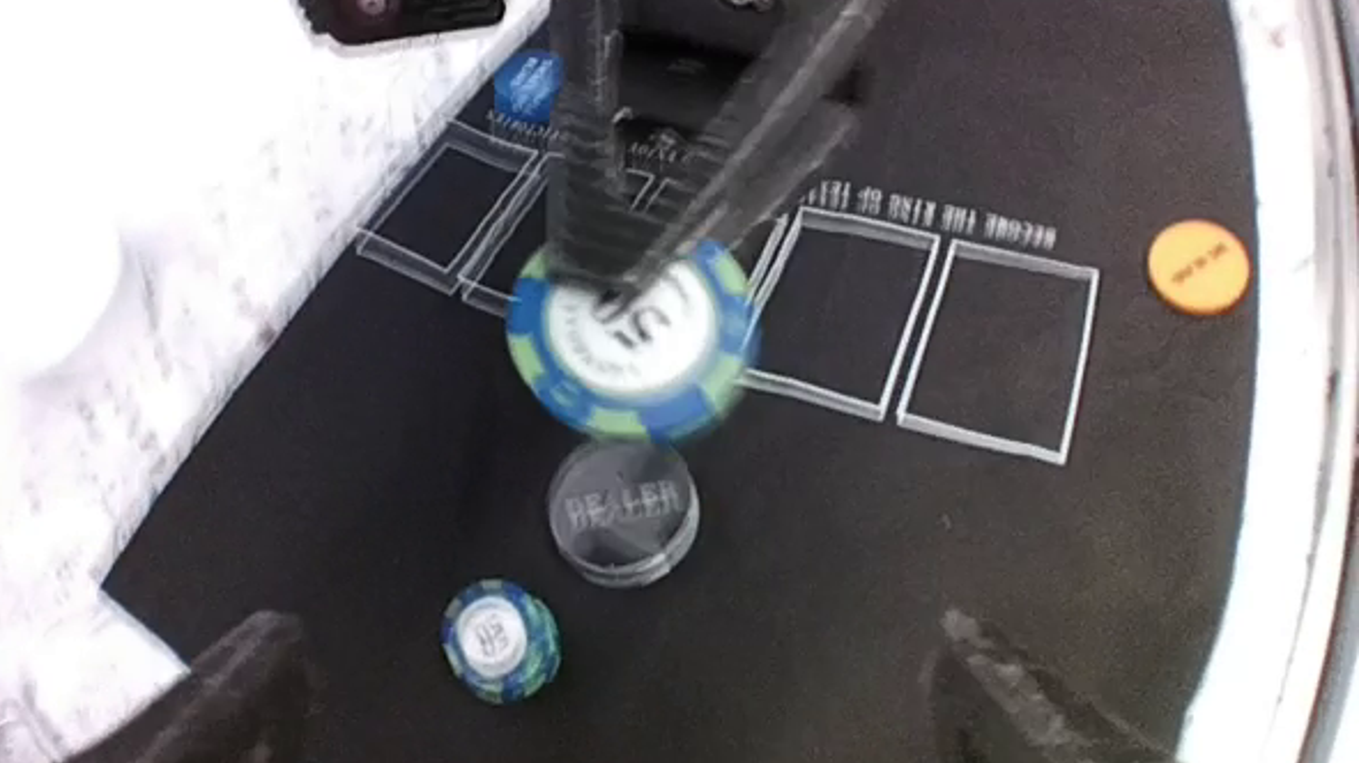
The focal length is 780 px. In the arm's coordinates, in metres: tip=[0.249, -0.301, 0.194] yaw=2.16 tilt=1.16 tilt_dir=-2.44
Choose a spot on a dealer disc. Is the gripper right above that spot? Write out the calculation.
Dealer disc: at (619, 513)
Spot straight below the gripper: (761, 758)
Gap right in the picture: about -0.050 m
Gap up in the picture: about 0.101 m
Picture right, in the arm's axes = (cos(yaw), sin(yaw)) = (cos(2.16), sin(2.16)) = (-0.556, 0.831)
Picture up, in the arm's axes = (-sin(yaw), cos(yaw)) = (-0.831, -0.556)
Move = gap right * picture right + gap up * picture up = -0.050 * (-0.556, 0.831) + 0.101 * (-0.831, -0.556) = (-0.056, -0.098) m
Goal = tip + move = (0.249, -0.301) + (-0.056, -0.098) = (0.193, -0.399) m
Distance to move = sqrt((-0.056)^2 + (-0.098)^2) = 0.113 m
Lined up (within 0.02 m)? 0.113 >= 0.02, so no
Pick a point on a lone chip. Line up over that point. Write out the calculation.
Lone chip: at (497, 642)
Spot straight below the gripper: (761, 758)
Gap right in the picture: about -0.094 m
Gap up in the picture: about 0.046 m
Picture right, in the arm's axes = (cos(yaw), sin(yaw)) = (cos(2.16), sin(2.16)) = (-0.556, 0.831)
Picture up, in the arm's axes = (-sin(yaw), cos(yaw)) = (-0.831, -0.556)
Move = gap right * picture right + gap up * picture up = -0.094 * (-0.556, 0.831) + 0.046 * (-0.831, -0.556) = (0.014, -0.104) m
Goal = tip + move = (0.249, -0.301) + (0.014, -0.104) = (0.263, -0.405) m
Distance to move = sqrt(0.014^2 + (-0.104)^2) = 0.105 m
Lined up already (within 0.02 m)? 0.105 >= 0.02, so no
